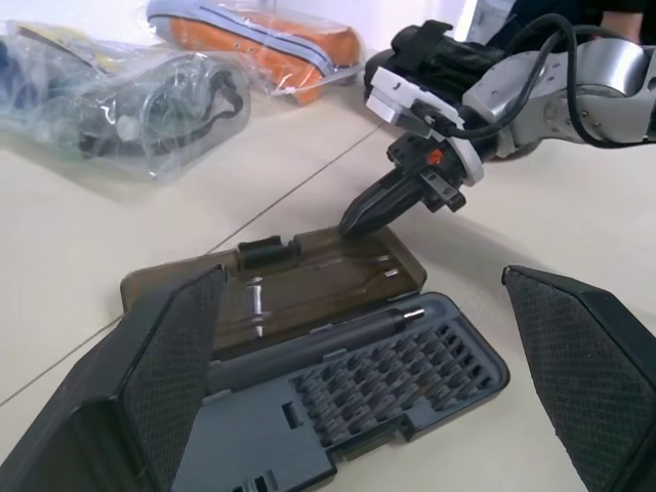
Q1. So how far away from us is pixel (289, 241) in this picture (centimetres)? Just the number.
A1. 32.3

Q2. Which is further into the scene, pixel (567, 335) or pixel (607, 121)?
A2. pixel (607, 121)

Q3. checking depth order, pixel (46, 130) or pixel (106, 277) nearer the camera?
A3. pixel (106, 277)

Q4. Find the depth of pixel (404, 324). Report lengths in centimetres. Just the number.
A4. 26.6

